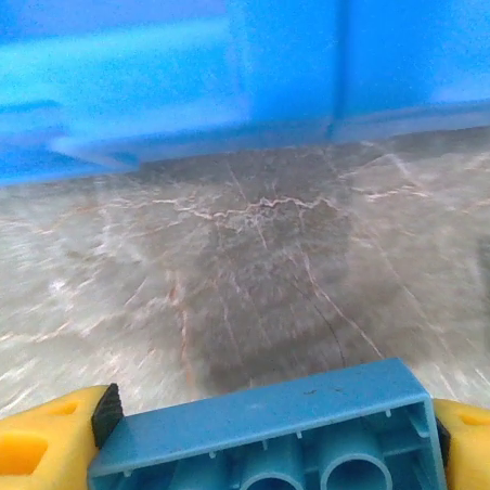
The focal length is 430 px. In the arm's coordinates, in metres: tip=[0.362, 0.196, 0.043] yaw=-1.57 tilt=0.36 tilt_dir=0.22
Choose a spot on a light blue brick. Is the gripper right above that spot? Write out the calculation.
Light blue brick: pixel (252, 417)
Going straight down, the gripper lands at: (279, 416)
Gap right in the image ≈ -0.005 m
Gap up in the image ≈ 0.005 m
Image right, in the arm's axes = (cos(yaw), sin(yaw)) = (cos(-1.57), sin(-1.57)) = (0.001, -1.000)
Image up, in the arm's axes = (-sin(yaw), cos(yaw)) = (1.000, 0.001)
Move = gap right × image right + gap up × image up = -0.005 × (0.001, -1.000) + 0.005 × (1.000, 0.001) = (0.005, 0.005) m
Target = tip + move = (0.362, 0.196) + (0.005, 0.005) = (0.367, 0.201) m
Length of the move = √(0.005² + 0.005²) = 0.007 m
Lined up (within 0.02 m)? 0.007 < 0.02, so yes
